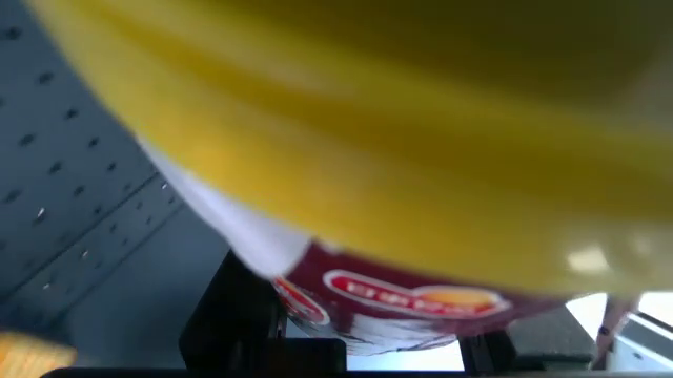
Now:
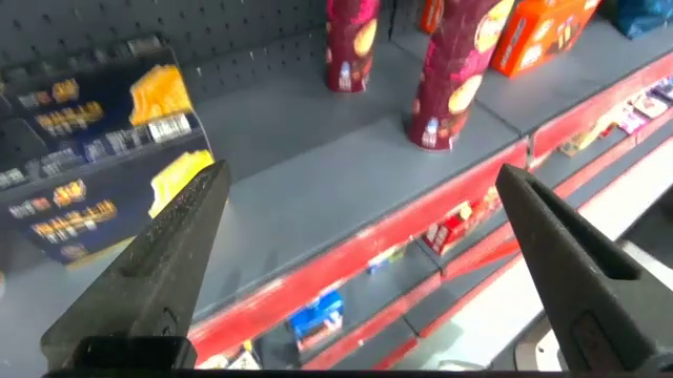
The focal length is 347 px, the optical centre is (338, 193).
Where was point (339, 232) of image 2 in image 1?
out of view
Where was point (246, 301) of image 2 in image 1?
out of view
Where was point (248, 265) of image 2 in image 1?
out of view
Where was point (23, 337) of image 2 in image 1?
out of view
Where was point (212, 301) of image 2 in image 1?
out of view
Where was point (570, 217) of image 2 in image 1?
on the gripper
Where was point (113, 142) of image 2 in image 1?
out of view
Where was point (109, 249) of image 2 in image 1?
out of view
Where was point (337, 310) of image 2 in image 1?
out of view
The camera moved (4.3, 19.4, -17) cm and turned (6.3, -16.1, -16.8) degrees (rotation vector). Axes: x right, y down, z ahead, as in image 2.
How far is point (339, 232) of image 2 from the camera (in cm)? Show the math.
In image 1: out of view, so can't triangulate
Depth ~ 35.9 cm
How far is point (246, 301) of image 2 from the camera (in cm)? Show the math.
In image 1: out of view, so can't triangulate
Depth ~ 31.0 cm
